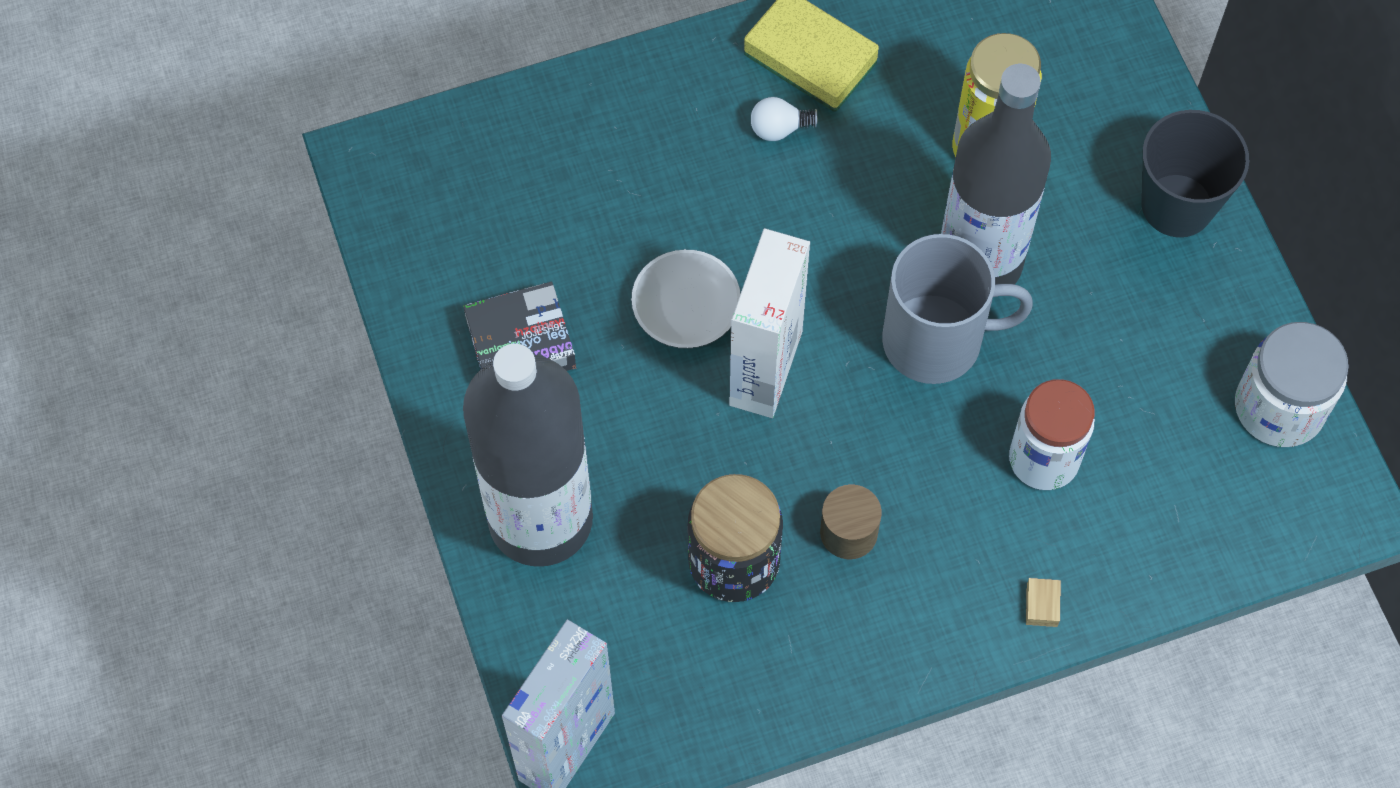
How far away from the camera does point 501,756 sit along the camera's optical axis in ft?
8.752

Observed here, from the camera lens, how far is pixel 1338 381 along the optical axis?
6.565ft

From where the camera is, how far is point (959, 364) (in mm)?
2081

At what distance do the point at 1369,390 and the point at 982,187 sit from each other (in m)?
0.788

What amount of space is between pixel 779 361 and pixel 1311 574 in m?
0.476

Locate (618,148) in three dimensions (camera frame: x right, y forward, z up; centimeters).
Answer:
(-7.3, 220.0, 22.0)

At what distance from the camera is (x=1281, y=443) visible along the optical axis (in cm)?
206.9

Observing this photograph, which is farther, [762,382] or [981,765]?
[981,765]

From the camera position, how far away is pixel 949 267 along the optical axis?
81.97 inches

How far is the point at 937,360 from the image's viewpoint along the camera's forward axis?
2062 mm

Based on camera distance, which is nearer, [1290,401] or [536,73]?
[1290,401]

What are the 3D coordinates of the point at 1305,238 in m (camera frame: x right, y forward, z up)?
(0.644, 2.615, 0.166)

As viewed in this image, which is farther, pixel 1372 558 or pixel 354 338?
pixel 354 338

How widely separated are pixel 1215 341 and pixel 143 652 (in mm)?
1259

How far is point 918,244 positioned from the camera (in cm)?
203.6

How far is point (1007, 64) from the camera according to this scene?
2063 millimetres

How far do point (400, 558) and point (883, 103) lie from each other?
2.833ft
